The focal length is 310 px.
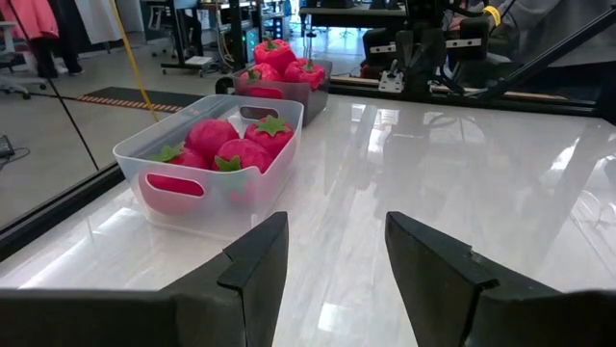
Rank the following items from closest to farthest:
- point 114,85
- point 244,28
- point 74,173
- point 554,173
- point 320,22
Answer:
point 554,173 < point 320,22 < point 74,173 < point 114,85 < point 244,28

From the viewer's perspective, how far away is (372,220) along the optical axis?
345 millimetres

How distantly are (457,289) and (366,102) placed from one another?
66.7cm

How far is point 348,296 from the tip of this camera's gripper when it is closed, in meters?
0.169

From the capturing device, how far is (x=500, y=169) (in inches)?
17.87

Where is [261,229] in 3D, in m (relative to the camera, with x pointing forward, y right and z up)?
(0.091, -0.014, -0.015)

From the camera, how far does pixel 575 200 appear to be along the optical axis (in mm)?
387

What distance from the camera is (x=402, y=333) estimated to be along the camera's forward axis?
0.754 ft

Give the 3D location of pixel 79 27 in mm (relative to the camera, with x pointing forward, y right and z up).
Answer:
(4511, -3380, 2188)

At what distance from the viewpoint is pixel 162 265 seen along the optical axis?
0.914 ft

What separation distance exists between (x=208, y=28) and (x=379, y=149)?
5623 mm

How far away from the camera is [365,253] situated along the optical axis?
0.300 metres

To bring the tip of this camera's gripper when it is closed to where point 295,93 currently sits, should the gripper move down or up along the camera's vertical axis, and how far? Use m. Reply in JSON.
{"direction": "up", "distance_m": 0.156}

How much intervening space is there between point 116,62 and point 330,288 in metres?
6.343

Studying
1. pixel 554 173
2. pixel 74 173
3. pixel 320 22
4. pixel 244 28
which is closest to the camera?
pixel 554 173

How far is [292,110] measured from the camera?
1.505 ft

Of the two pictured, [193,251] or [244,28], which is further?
[244,28]

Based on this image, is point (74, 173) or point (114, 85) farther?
point (114, 85)

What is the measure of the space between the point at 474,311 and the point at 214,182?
0.249 metres

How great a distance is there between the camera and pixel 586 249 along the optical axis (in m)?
0.315

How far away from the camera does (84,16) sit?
176.11 inches

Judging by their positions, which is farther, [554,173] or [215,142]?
[554,173]

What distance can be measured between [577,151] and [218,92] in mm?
697

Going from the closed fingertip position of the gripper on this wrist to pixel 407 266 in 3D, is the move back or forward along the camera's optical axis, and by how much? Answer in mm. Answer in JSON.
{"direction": "back", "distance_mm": 18}

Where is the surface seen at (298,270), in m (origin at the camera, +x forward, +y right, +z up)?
(0.279, -0.010, -0.083)

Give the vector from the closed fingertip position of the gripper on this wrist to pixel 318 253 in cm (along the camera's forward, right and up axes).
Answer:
(18.9, -0.3, -5.3)

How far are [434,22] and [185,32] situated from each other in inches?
216.96
